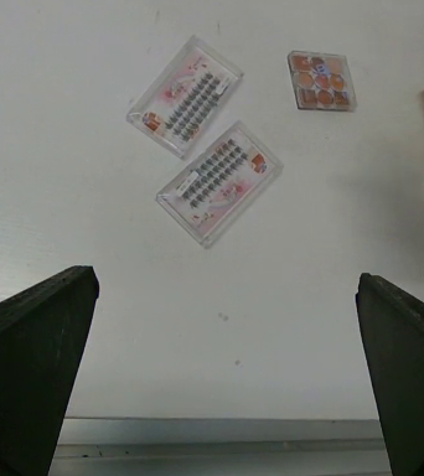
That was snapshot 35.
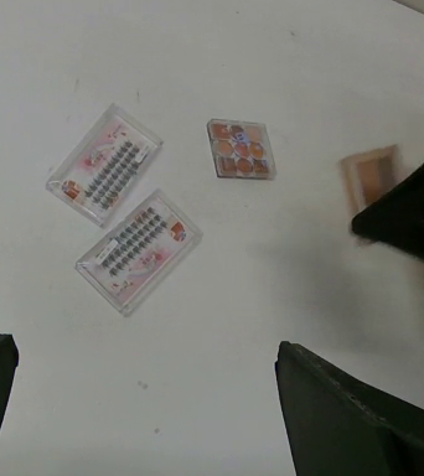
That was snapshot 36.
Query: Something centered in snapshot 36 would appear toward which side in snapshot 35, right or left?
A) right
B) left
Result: A
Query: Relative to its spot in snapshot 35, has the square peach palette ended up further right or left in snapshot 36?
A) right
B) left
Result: B
